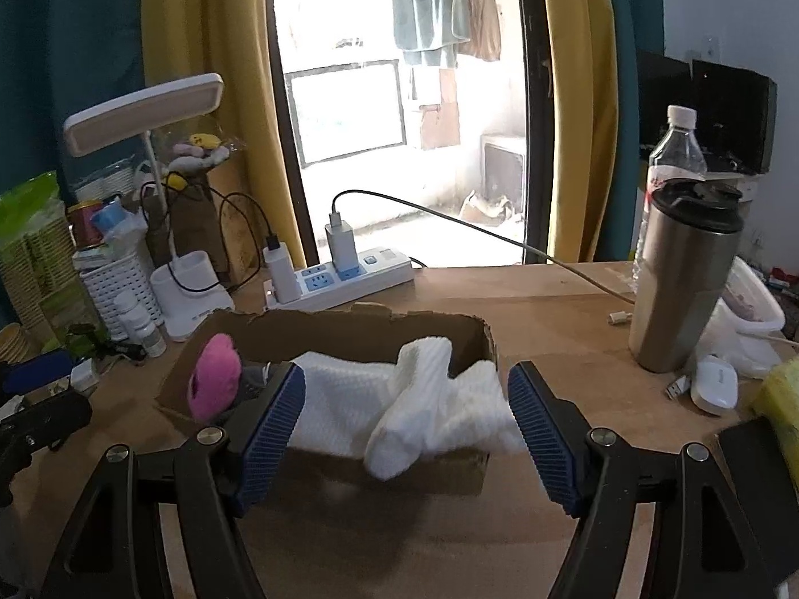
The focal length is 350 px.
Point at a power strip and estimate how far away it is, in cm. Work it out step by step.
Position in the image: (384, 268)
Edge pixels: (265, 303), (409, 261)
Size in the image = √((409 - 265)² + (303 - 261)²) = 150 px
True size ≈ 18.6 cm
Distance = focal length × true size / size in the image = 350 × 18.6 / 150 = 43.4 cm
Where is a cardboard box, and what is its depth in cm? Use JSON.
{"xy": [368, 332], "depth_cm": 29.1}
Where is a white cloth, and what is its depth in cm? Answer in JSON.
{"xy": [387, 415], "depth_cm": 15.9}
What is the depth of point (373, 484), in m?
0.21
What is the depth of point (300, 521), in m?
0.20
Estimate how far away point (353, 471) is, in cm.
19.3
